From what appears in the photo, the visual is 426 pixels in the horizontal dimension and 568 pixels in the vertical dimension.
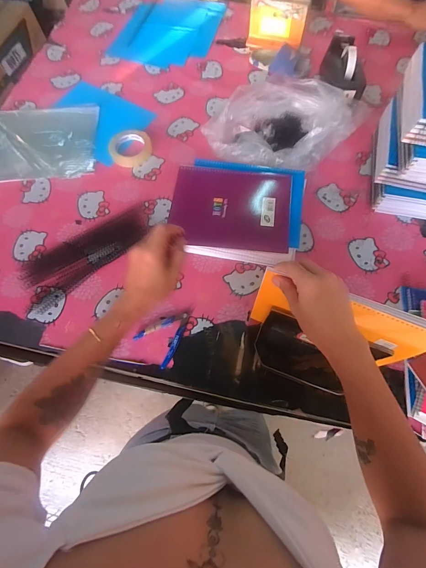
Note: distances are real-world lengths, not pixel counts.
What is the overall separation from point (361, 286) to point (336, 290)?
1.062 ft

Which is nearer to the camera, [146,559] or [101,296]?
[146,559]

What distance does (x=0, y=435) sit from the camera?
350 millimetres

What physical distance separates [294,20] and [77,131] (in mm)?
700

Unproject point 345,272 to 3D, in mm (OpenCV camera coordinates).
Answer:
(285, -25, 655)

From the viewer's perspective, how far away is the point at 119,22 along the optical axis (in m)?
1.031

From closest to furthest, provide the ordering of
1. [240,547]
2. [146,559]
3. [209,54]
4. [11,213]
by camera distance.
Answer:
[146,559] < [240,547] < [11,213] < [209,54]

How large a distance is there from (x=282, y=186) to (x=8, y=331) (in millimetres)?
643

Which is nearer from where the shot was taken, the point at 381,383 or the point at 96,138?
the point at 381,383

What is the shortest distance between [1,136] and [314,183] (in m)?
0.824

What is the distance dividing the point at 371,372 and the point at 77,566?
0.328 metres

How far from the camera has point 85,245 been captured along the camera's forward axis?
26.99 inches

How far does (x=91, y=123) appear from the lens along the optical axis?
2.762 feet

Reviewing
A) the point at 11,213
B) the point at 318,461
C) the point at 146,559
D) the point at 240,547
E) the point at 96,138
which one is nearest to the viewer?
the point at 146,559

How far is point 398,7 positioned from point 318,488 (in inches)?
70.22

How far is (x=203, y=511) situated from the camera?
266mm

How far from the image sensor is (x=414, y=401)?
54.1cm

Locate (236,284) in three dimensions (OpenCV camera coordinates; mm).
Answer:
(49, 0, 647)

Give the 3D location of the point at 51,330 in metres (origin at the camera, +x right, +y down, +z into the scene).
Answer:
(-0.326, 0.094, 0.615)

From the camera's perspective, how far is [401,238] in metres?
0.682

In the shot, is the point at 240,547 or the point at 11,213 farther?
the point at 11,213

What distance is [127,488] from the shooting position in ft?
0.848

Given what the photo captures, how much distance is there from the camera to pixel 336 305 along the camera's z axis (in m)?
0.357
